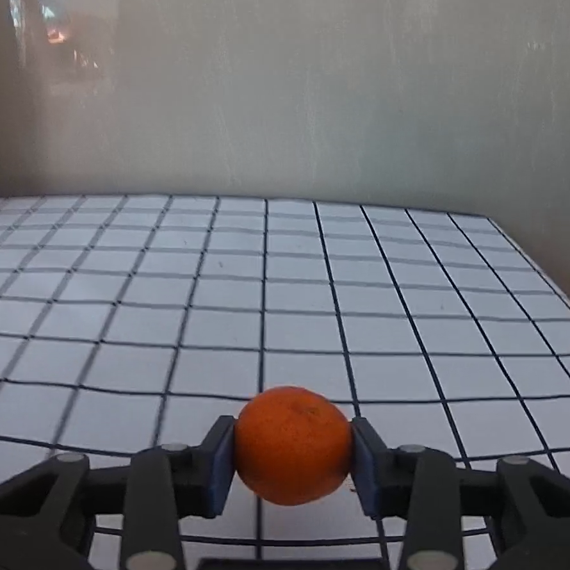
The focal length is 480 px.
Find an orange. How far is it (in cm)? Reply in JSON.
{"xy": [292, 439], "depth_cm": 12.3}
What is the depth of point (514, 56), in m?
0.427
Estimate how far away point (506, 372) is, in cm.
25.9
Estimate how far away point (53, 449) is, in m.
0.190
